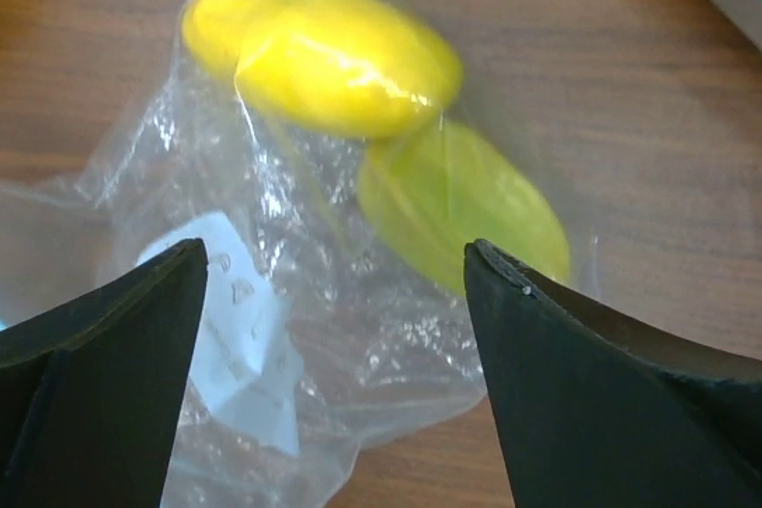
Operator: If the gripper were moved 4 centimetres forward, would its fingertips pass beyond the yellow fruit seen at x=315, y=52?
A: Yes
B: No
Robot: B
Operator: Is the yellow fruit seen at x=315, y=52 offset from the gripper's forward axis by more than 3 centimetres?
A: Yes
B: No
Robot: B
